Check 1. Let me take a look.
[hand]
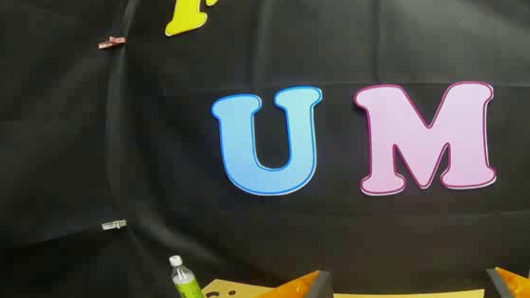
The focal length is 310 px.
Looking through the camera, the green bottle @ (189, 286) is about 71.0 cm away.
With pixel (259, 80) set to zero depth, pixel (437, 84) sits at -19.1 cm.
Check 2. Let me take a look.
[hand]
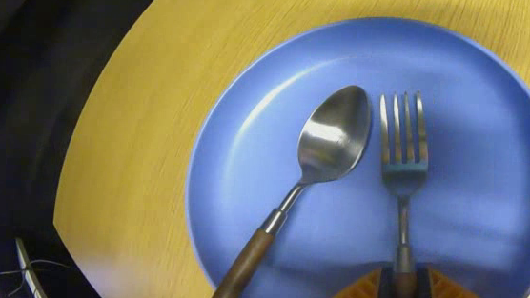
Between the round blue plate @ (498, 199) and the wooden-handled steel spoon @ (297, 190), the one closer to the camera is the round blue plate.
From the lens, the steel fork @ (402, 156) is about 14.5 cm away.
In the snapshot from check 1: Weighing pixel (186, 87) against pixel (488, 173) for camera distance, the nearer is pixel (488, 173).
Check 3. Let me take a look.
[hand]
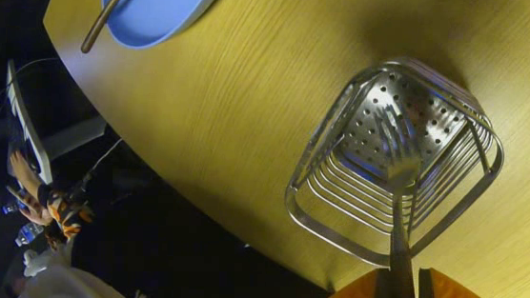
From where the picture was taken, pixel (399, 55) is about 19.3 cm away.
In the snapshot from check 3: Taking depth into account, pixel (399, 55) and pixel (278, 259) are 27.2 cm apart.
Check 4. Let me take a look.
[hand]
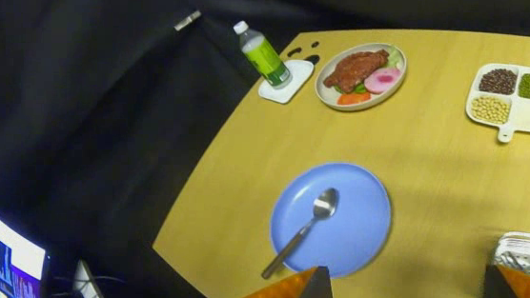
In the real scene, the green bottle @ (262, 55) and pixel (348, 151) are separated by 33.9 cm, point to point.
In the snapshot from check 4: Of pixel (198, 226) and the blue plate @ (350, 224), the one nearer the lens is the blue plate @ (350, 224).
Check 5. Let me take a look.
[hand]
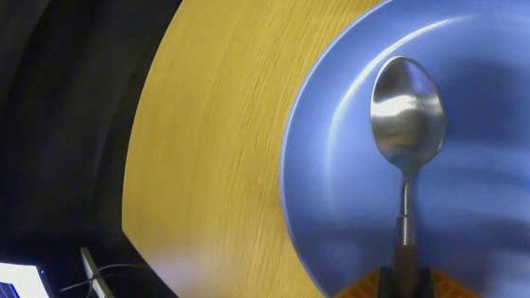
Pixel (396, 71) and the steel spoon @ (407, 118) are 2.8 cm apart.
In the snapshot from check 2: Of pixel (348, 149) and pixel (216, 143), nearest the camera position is pixel (348, 149).
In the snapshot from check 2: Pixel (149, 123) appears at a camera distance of 28.2 cm.
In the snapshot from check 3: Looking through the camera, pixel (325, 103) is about 23.7 cm away.
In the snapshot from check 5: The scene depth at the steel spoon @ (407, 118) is 13.4 cm.
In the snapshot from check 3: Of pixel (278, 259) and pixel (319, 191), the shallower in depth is pixel (319, 191).
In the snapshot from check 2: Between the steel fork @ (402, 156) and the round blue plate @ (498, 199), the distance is 5.5 cm.
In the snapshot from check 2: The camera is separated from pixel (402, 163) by 14.4 cm.
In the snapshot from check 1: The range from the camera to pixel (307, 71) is 80.3 cm.
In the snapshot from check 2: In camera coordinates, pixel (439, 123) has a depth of 14.3 cm.
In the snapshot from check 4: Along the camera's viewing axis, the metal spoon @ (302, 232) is 46.0 cm out.
